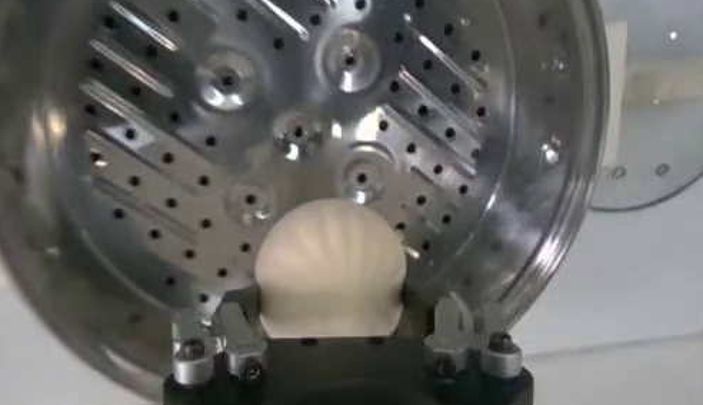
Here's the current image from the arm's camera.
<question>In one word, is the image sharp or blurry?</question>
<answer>Blurry</answer>
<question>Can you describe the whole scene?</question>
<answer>A gripper at the bottom of the view is by a pale, rounded object with soft ridges that looks like a steamed bun. Behind it is a round, shiny metal steamer with many small holes and raised ridges. The steamer rests on a white surface, and part of a clear, rounded object shows at the right.</answer>
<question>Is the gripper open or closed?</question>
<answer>Closed</answer>
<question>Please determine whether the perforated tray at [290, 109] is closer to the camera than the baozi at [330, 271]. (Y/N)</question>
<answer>N</answer>
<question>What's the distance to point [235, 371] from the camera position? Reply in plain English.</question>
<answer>Point [235, 371] lies at roughly 14.6 cm from the camera.</answer>
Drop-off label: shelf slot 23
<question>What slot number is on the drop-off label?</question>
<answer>The label gives slot number 23.</answer>
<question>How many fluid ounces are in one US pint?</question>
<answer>16 fluid ounces</answer>
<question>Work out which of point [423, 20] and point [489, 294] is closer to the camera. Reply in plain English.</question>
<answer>Of point [423, 20] and point [489, 294], the camera is closer to point [423, 20].</answer>
